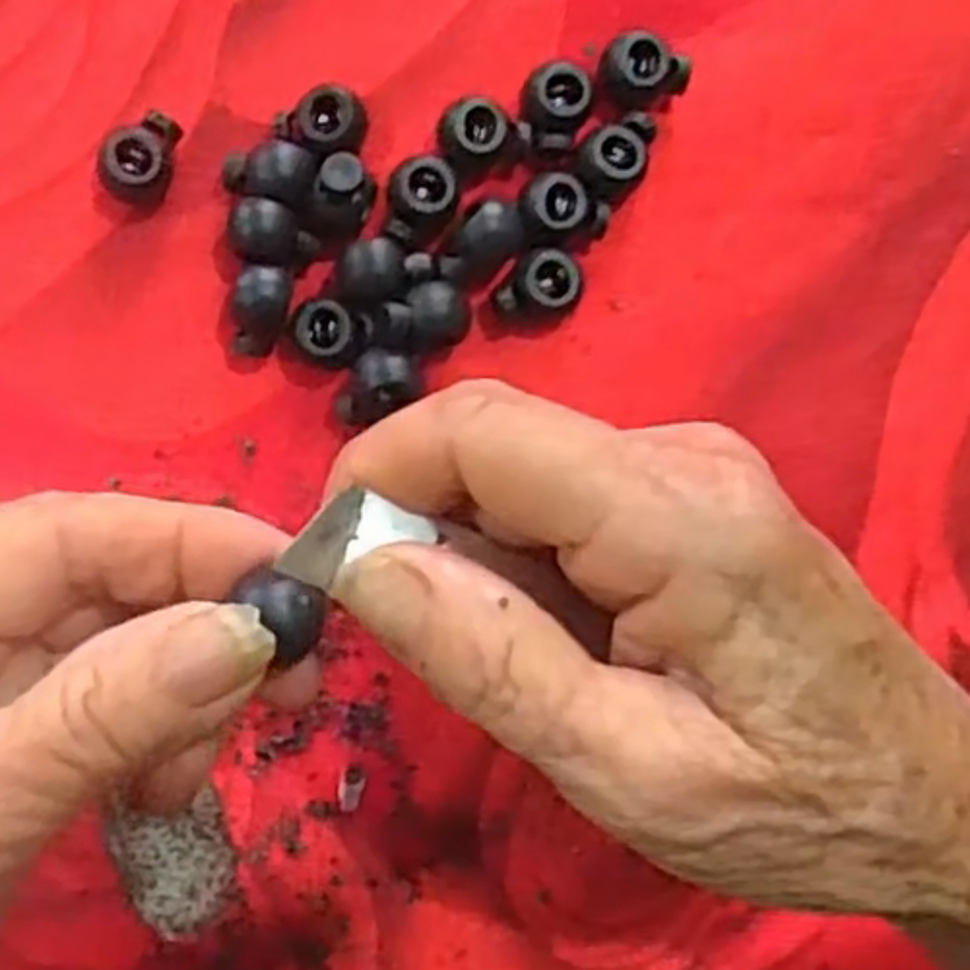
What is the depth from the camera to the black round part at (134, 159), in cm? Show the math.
Edge pixels: (154, 110), (124, 203)
True span across the line of sight ≈ 2.1 cm
Span in the image = sqrt((154 - 124)^2 + (203 - 110)^2) = 98 px
Focal length ≈ 1180 px
Distance = focal length * true span / span in the image = 1180 * 2.1 / 98 = 25.3 cm
